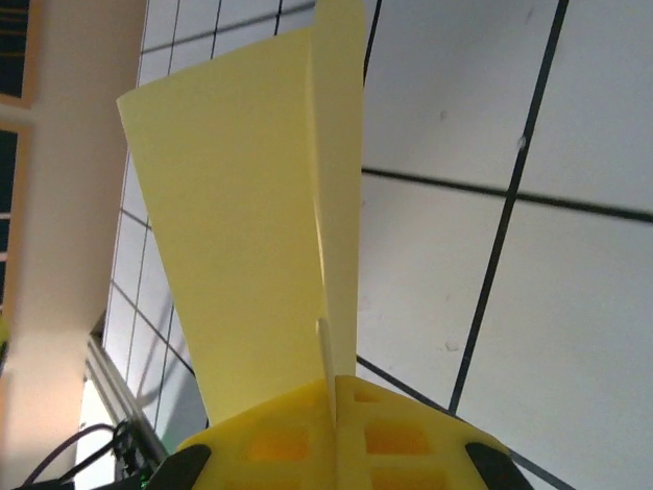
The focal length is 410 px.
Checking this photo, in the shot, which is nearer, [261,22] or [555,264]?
[555,264]

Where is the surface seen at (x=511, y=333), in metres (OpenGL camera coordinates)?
(0.075, -0.036, -0.165)

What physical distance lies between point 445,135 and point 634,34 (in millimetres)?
74

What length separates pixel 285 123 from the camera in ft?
0.33

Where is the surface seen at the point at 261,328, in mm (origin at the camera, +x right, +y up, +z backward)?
(-18, -23, -113)

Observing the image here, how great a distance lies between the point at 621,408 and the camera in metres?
0.14

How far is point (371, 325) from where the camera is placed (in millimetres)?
219

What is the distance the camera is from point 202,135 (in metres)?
0.10

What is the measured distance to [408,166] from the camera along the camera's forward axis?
0.677 ft

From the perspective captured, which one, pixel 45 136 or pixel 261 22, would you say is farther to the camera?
pixel 45 136

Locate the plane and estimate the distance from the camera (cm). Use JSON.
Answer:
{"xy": [242, 223], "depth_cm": 10.7}

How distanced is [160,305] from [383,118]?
32.3cm

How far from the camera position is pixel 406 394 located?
0.659ft

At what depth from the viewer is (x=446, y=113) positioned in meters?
0.19

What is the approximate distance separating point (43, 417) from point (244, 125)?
0.72 metres

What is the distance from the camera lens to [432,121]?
19.7cm

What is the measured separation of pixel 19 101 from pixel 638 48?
61.9 cm

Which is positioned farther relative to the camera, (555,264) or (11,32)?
(11,32)
